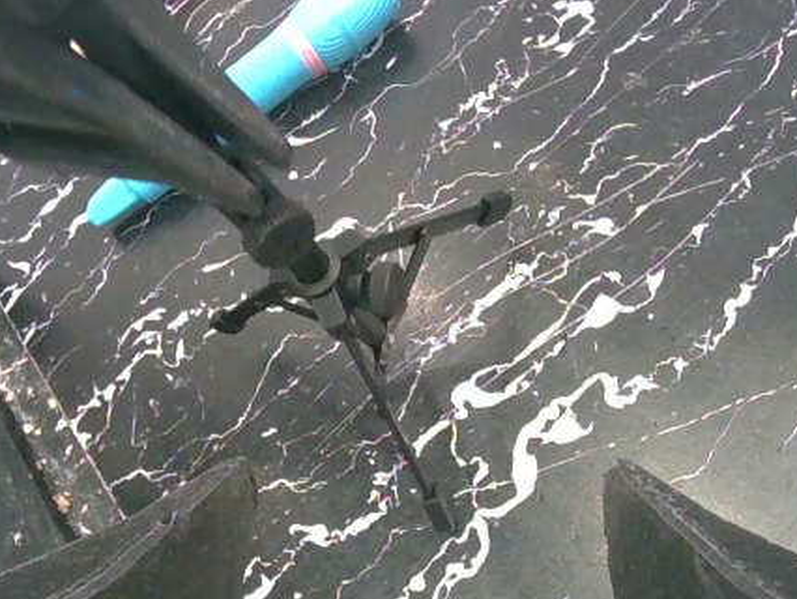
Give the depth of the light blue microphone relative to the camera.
436 mm.
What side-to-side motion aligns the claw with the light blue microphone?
Left by 51 mm.
